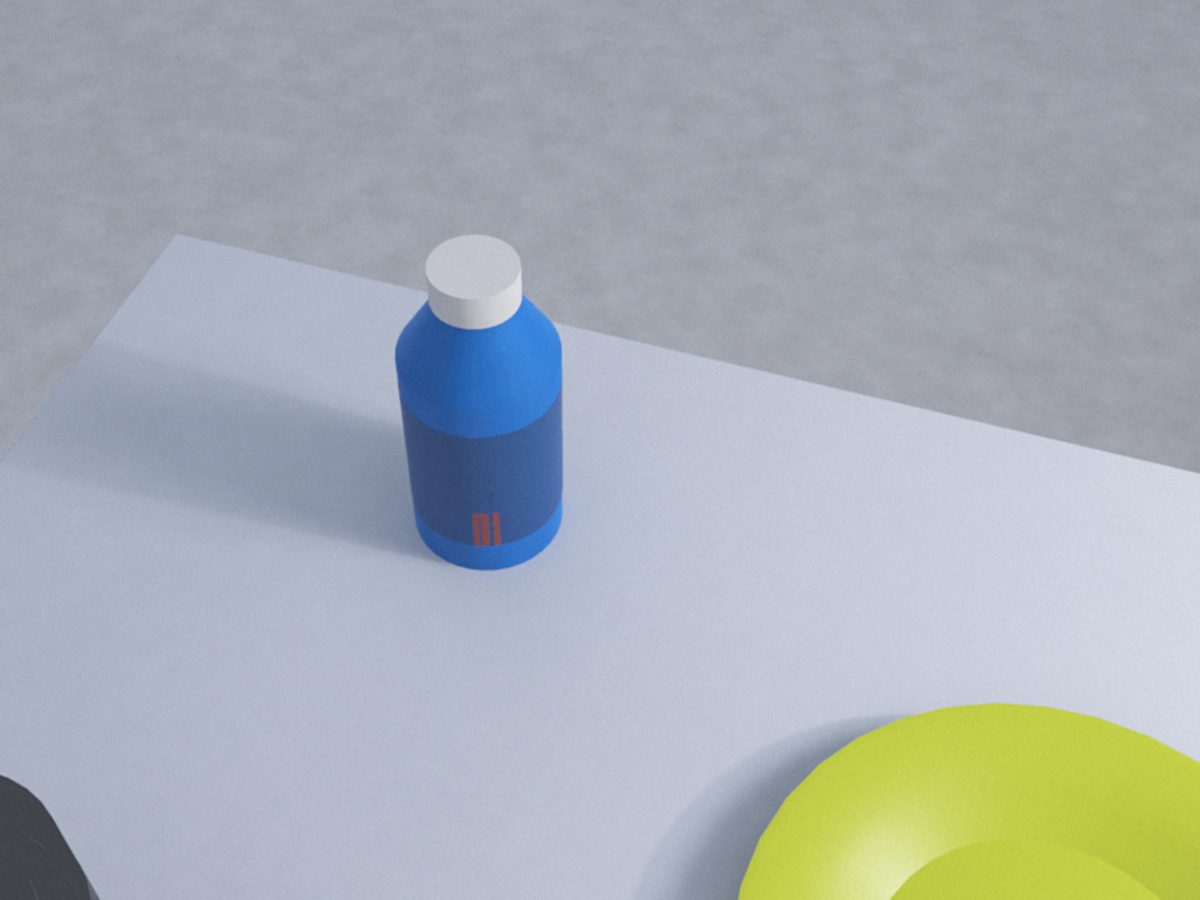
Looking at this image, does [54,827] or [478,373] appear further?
[478,373]

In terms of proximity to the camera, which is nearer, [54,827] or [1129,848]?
[54,827]

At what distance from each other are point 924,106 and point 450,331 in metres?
1.992

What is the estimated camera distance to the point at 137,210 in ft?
6.933

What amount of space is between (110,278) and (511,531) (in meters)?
1.651

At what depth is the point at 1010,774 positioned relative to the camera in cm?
47.3

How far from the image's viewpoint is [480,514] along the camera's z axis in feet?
1.678

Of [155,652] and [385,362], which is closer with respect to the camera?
[155,652]

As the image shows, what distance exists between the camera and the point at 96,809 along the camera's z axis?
0.472 meters

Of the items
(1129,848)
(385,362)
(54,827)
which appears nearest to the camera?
(54,827)

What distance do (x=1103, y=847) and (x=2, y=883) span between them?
0.329m

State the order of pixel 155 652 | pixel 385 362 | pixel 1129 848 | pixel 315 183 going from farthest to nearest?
pixel 315 183 > pixel 385 362 > pixel 155 652 > pixel 1129 848

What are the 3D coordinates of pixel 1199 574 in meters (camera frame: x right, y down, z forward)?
(0.221, 0.046, 0.541)

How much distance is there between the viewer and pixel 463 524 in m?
0.517

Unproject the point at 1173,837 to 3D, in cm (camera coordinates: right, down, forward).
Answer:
(18.0, 12.2, 46.0)

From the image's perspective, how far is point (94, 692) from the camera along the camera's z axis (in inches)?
19.70

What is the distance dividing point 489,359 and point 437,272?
32 mm

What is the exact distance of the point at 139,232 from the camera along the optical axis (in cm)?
208.2

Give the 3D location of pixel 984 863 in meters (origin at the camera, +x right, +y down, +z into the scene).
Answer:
(0.121, 0.130, 0.461)

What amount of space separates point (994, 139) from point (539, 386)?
6.368 ft

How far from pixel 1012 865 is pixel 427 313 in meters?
0.255

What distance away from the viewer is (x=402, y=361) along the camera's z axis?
48.1cm

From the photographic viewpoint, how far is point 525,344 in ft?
1.550
